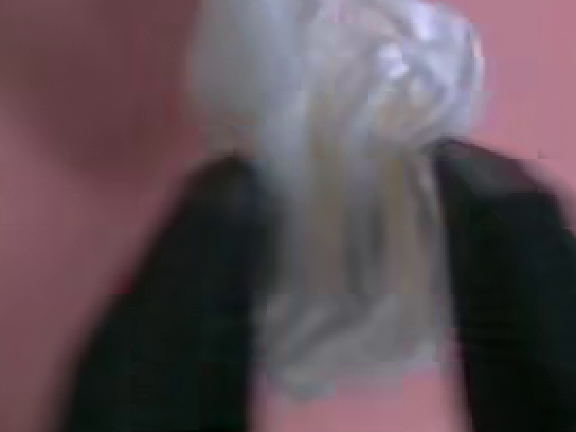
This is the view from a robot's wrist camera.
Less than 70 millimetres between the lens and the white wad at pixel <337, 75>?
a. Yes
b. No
b.
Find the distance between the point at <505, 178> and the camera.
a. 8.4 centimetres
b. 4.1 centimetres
a.
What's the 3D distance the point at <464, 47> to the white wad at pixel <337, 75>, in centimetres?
2.1 centimetres
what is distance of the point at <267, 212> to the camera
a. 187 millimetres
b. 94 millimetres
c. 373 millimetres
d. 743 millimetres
b.
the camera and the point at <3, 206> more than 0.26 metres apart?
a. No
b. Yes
a.
